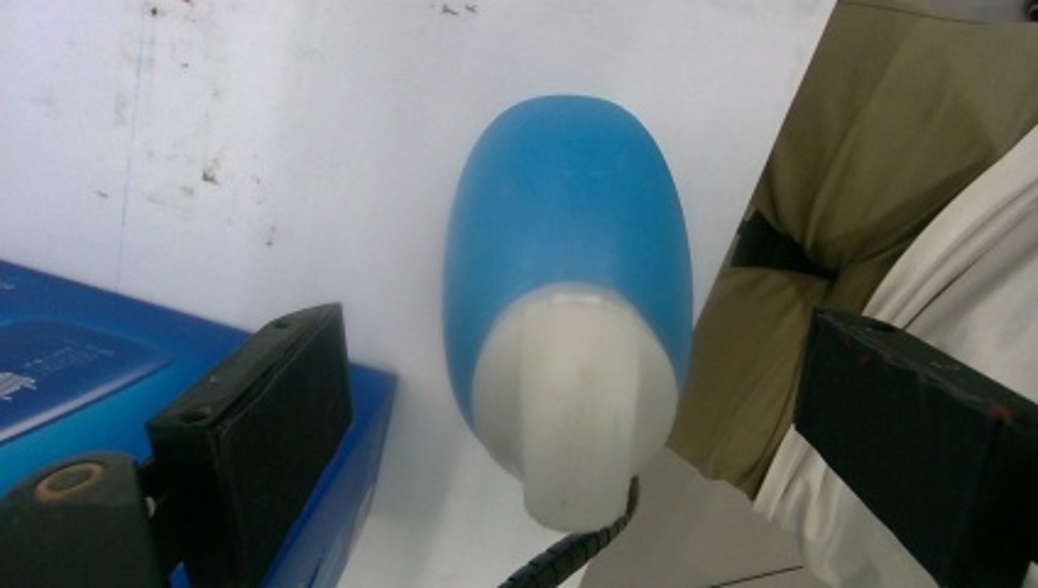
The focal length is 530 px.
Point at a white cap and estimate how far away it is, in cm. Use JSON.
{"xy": [574, 385], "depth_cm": 7.9}
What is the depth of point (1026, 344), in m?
0.291
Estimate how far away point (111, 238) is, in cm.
28.2
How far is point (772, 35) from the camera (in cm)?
24.5
